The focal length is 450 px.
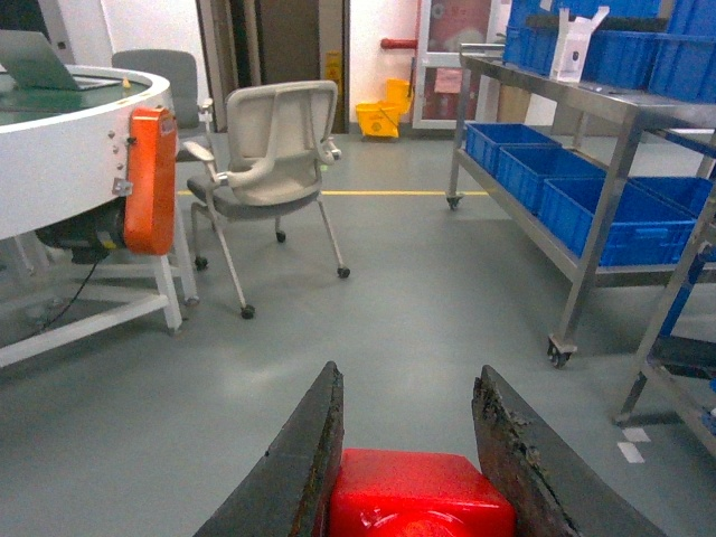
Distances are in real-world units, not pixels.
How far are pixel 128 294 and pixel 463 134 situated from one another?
199.4 cm

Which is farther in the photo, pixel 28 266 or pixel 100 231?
pixel 28 266

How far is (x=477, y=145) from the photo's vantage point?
2.38 metres

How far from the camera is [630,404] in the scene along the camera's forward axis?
1.34m

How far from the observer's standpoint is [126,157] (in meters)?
1.31

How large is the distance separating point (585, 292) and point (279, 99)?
1172 mm

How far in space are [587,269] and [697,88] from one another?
1.963 feet

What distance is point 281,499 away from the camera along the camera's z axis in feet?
0.21

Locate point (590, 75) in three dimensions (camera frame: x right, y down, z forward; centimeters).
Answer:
(88.4, -79.7, 173.1)

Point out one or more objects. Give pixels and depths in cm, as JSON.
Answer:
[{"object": "small glossy red block", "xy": [420, 507], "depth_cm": 7.4}]

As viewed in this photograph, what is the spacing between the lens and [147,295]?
64.90 inches

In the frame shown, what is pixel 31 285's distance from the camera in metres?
1.69

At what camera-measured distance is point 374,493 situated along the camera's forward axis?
77 mm

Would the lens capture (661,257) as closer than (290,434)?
No

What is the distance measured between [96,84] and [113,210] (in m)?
0.83

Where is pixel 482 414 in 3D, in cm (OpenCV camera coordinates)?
(2.4, 2.7, 9.0)

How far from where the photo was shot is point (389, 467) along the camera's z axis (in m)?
0.09

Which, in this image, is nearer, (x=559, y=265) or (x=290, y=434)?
(x=290, y=434)
